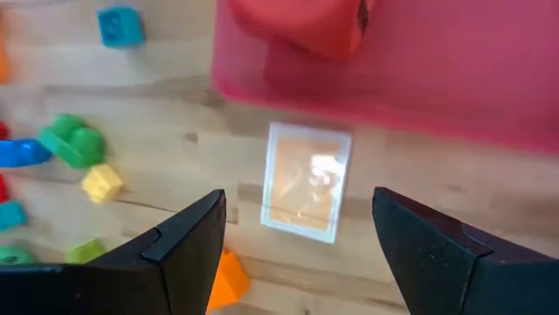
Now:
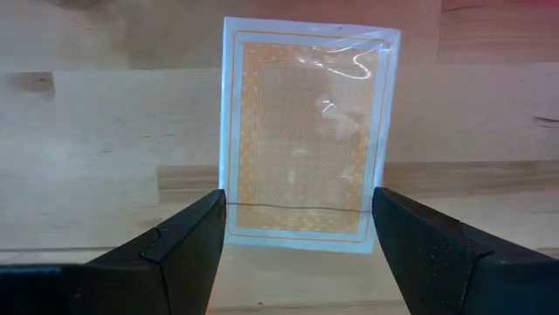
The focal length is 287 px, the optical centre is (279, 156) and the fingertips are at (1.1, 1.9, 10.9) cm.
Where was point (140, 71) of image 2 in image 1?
[235, 136]
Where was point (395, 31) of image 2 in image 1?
[348, 135]
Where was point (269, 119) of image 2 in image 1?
[289, 169]
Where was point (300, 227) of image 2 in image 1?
[299, 223]
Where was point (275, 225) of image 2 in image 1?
[287, 219]
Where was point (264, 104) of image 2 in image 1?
[286, 163]
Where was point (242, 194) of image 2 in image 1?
[272, 202]
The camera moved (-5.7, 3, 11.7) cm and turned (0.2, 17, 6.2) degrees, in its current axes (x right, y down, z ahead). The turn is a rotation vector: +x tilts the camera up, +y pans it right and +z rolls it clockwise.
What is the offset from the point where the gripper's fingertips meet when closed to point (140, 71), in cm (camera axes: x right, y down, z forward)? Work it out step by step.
Same point in image 1: (235, 136)
Lens distortion: small
Without the rotation = (235, 136) rotated by (-0.2, -17, -6.2) degrees = (139, 145)
Parallax in y = 145 - 71 = 74 px
Pixels from centre = 145 - 156 = -11 px
Depth = (focal length * move down - pixels from centre * move ahead) / parallax = (287 * 3 - (-11) * 11.7) / 74 = (861 - (-128.7)) / 74 = 989.7 / 74 = 13.4 cm
Right of the camera = (x - centre x) * depth / focal length = (140 - 279) * 13.4 / 287 = -6.5 cm
Down from the camera = (y - centre y) * depth / focal length = (71 - 156) * 13.4 / 287 = -4.0 cm
From the fingertips = (right, down, depth) - fingertips = (-6.5, -4.0, 13.4) - (1.1, 1.9, 10.9) = (-7.6, -5.9, 2.5) cm
If I closed now, would that point be between the fingertips? no
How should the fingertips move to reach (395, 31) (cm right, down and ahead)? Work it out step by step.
Same point in image 1: (348, 135)
Lens distortion: small
Without the rotation = (348, 135) rotated by (-0.2, -17, -6.2) degrees = (259, 134)
Parallax in x = 259 - 395 = -136 px
Pixels from centre = 259 - 279 = -20 px
Depth = (focal length * move right - pixels from centre * move ahead) / parallax = (287 * (-5.7) - (-20) * 11.7) / (-136) = (-1635.9 - (-234)) / (-136) = -1401.9 / (-136) = 10.3 cm
Right of the camera = (x - centre x) * depth / focal length = (395 - 279) * 10.3 / 287 = 4.2 cm
Down from the camera = (y - centre y) * depth / focal length = (31 - 156) * 10.3 / 287 = -4.5 cm
From the fingertips = (right, down, depth) - fingertips = (4.2, -4.5, 10.3) - (1.1, 1.9, 10.9) = (3.1, -6.4, -0.6) cm
If I closed now, would that point be between the fingertips? no
